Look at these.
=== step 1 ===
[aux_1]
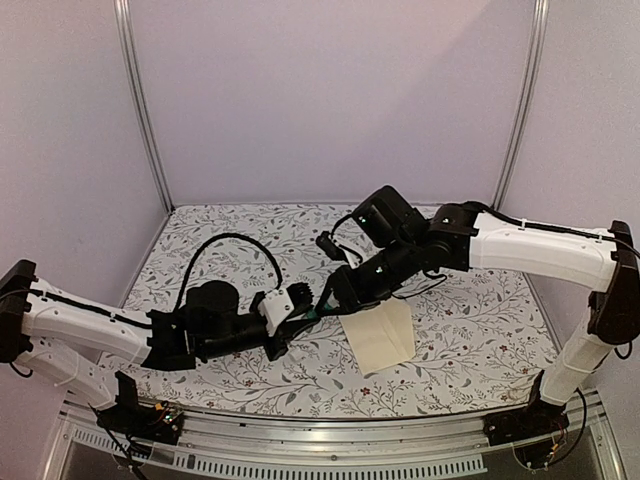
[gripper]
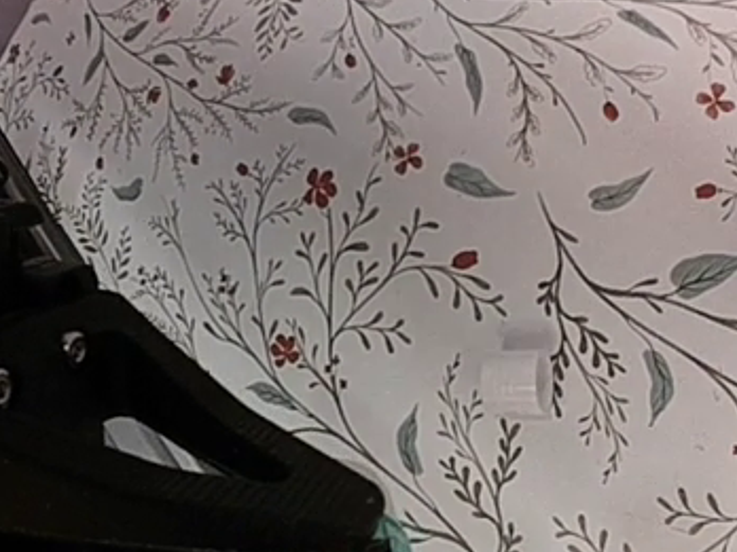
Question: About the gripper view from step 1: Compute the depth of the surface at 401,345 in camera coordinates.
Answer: 11.9 inches

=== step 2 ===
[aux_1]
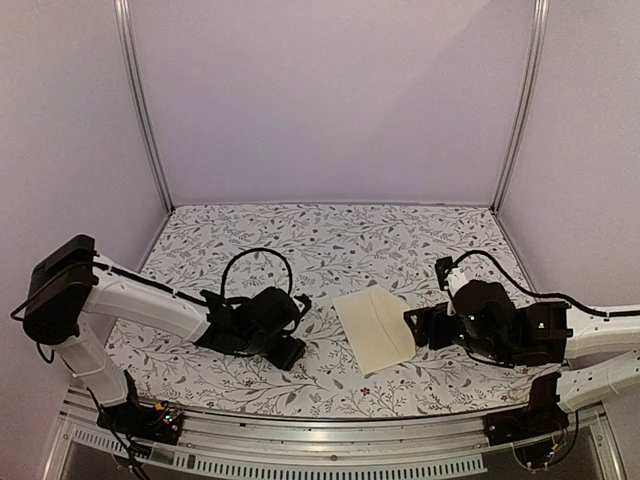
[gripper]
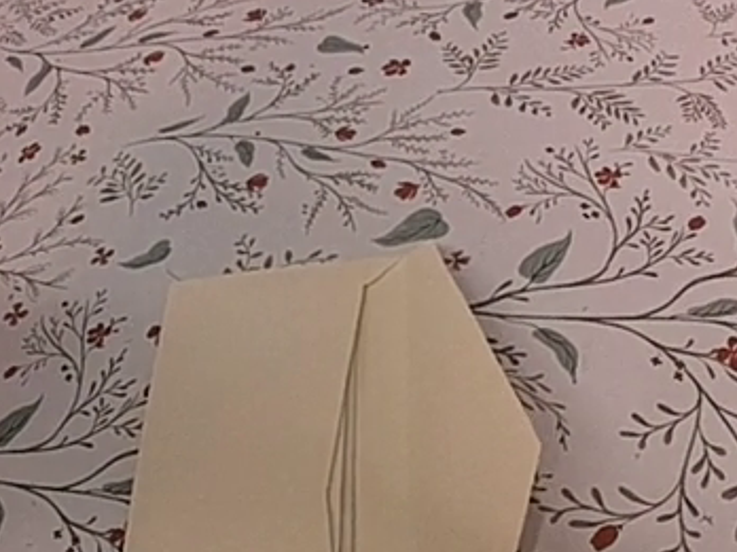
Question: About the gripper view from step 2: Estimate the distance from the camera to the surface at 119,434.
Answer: 11.3 inches

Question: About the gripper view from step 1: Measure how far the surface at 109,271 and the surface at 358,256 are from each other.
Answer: 6.8 inches

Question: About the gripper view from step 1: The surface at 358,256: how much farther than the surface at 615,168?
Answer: 2.1 inches

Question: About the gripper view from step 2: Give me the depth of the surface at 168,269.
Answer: 13.3 inches

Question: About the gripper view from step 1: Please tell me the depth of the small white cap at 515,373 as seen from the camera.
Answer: 10.8 inches

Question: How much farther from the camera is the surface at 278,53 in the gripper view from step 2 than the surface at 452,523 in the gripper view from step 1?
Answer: 6.2 inches

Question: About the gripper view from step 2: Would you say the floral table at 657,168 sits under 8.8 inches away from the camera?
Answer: Nope

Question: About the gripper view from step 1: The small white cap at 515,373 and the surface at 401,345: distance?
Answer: 2.0 inches

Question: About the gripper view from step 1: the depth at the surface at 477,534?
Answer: 10.7 inches

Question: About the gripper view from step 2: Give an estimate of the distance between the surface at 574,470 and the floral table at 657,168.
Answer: 6.3 inches

